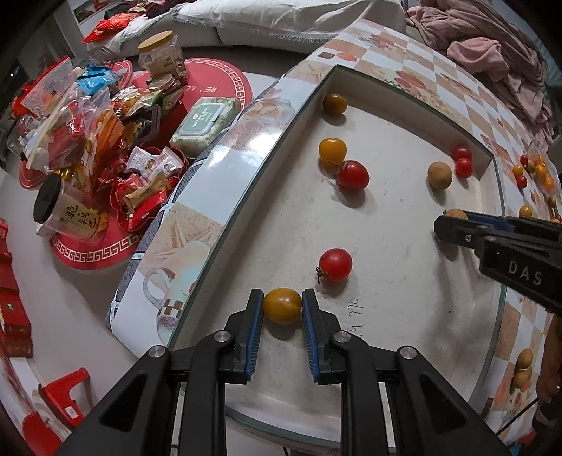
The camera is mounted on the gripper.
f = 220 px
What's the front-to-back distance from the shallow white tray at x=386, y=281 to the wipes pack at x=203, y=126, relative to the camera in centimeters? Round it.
21
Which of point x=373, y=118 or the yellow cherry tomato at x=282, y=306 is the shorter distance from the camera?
yellow cherry tomato at x=282, y=306
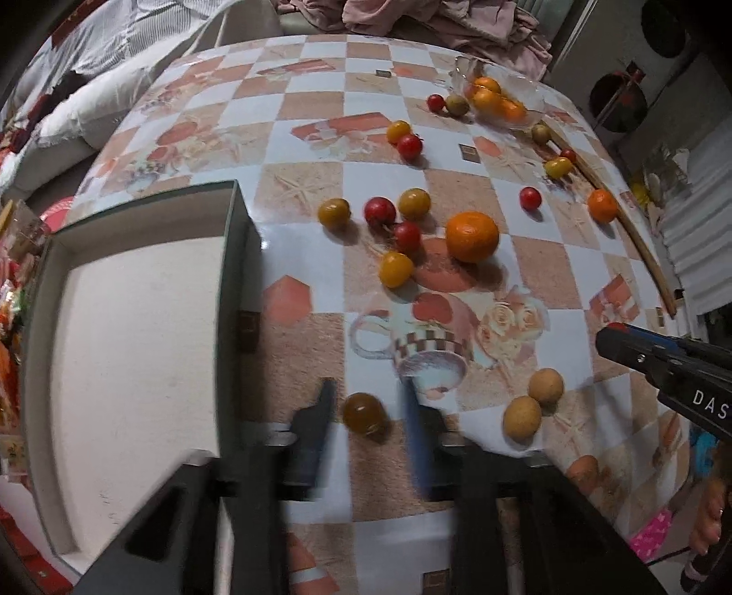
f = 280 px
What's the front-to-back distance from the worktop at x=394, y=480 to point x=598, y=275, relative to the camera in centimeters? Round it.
7
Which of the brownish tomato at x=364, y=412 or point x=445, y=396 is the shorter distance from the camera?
brownish tomato at x=364, y=412
